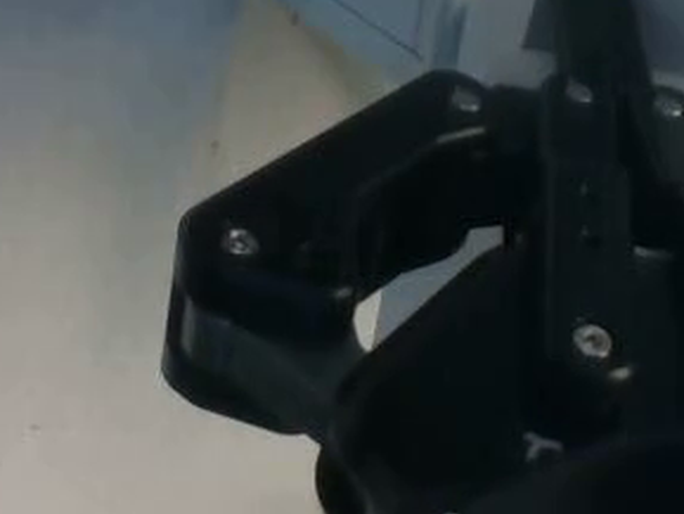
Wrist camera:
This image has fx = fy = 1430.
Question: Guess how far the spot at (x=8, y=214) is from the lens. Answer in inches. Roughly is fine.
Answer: ~23 inches

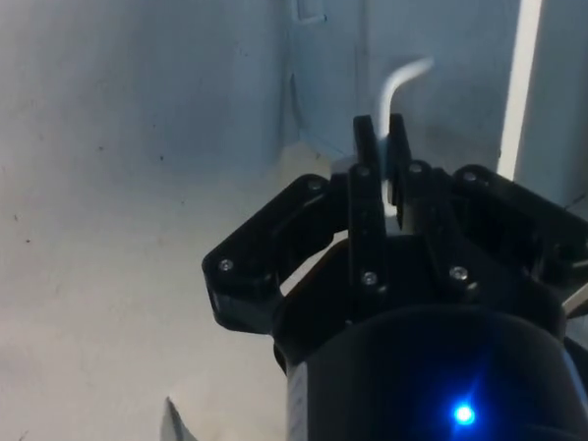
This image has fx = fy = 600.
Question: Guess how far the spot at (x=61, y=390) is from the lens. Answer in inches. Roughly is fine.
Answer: ~24 inches

